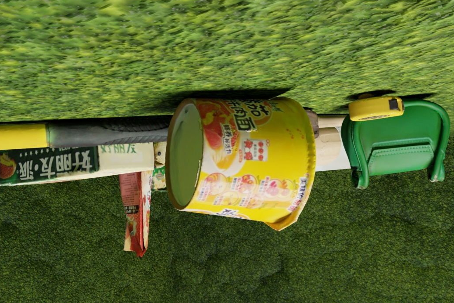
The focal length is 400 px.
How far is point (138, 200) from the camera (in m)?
0.701
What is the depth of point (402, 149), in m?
0.522
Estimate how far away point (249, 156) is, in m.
0.351
